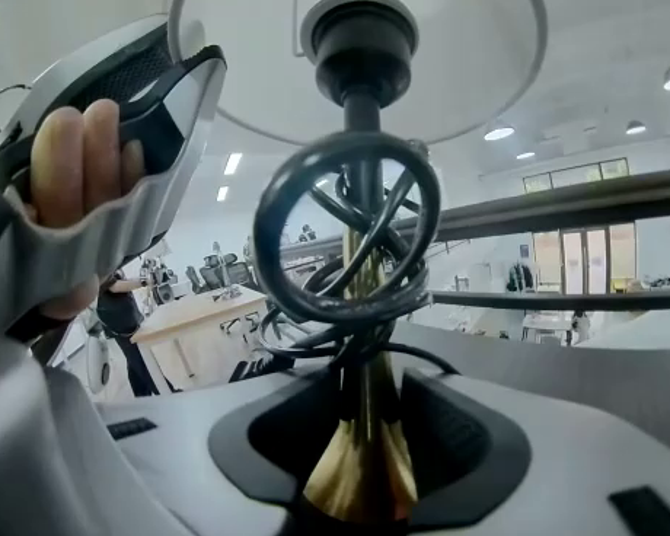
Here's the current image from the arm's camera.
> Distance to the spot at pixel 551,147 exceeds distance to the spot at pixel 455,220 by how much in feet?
approx. 8.2 ft
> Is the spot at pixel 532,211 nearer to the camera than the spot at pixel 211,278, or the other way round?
the spot at pixel 532,211
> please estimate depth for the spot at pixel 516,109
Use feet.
approx. 9.2 ft
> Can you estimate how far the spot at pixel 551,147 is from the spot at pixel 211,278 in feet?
approx. 22.3 ft
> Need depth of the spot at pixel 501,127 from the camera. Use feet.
approx. 6.9 ft
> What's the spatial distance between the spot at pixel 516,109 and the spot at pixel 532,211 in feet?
approx. 16.8 ft
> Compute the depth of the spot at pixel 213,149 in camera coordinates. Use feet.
approx. 6.1 ft
